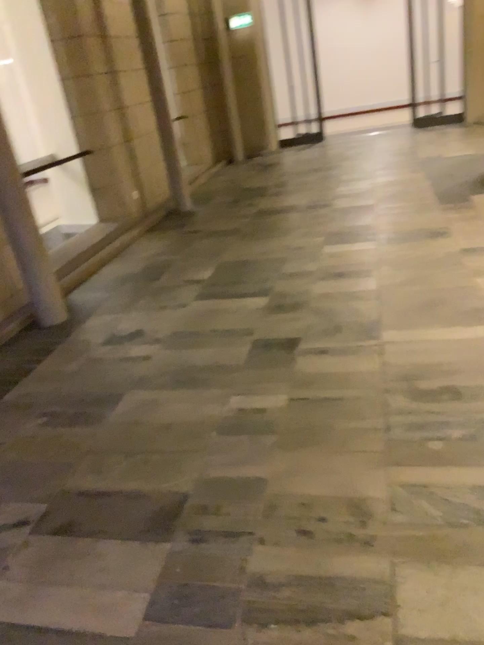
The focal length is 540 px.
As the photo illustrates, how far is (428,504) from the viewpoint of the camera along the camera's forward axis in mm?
1905

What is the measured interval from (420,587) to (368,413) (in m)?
0.90

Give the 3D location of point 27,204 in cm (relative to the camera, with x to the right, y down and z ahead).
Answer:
(-152, -80, 385)

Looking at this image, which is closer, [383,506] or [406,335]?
[383,506]

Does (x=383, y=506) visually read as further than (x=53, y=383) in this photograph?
No

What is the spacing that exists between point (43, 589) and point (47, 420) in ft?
3.58

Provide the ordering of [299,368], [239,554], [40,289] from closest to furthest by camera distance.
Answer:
[239,554] < [299,368] < [40,289]

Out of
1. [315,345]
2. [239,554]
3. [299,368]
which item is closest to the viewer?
[239,554]

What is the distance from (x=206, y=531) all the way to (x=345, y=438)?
716 millimetres

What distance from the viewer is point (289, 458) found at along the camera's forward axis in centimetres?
224

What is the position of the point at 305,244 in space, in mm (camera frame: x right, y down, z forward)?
(577, -639, 4855)

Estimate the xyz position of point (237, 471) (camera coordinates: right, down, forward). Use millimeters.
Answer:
(-16, 641, 2225)

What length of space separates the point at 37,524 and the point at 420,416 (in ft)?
5.39

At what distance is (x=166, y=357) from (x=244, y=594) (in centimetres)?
173

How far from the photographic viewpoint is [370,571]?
5.54 feet

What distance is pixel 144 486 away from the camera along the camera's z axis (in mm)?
2225

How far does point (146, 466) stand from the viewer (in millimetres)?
2342

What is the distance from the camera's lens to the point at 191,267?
187 inches

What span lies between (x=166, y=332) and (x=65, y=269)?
5.89ft

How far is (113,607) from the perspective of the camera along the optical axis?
1.72 m

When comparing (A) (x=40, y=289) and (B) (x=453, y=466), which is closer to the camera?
(B) (x=453, y=466)

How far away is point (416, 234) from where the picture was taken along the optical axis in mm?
4625

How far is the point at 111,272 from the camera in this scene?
4965 mm
